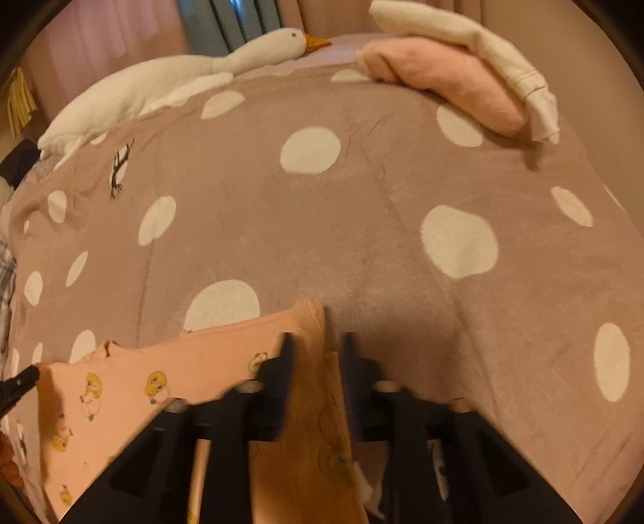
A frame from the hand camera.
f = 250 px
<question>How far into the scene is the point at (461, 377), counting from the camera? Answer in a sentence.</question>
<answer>The point at (461, 377) sits about 12.0 cm away.</answer>
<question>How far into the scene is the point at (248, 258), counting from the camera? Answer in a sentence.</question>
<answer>The point at (248, 258) sits about 19.5 cm away.</answer>
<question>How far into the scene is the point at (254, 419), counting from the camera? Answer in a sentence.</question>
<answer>The point at (254, 419) sits about 7.3 cm away.</answer>
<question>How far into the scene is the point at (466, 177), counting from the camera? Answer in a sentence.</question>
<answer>The point at (466, 177) sits about 20.5 cm away.</answer>
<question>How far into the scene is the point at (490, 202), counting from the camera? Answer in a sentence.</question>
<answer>The point at (490, 202) sits about 18.6 cm away.</answer>
